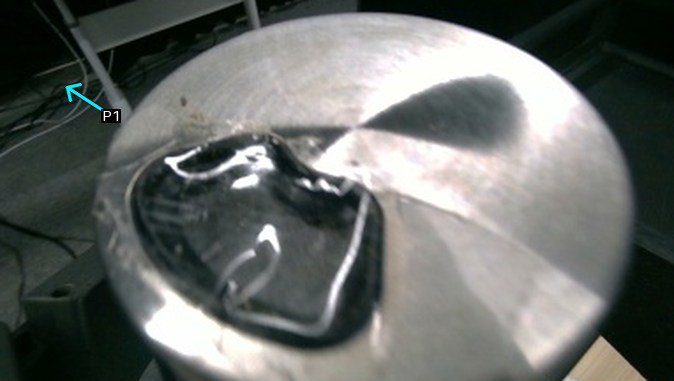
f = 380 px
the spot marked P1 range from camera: 205 centimeters
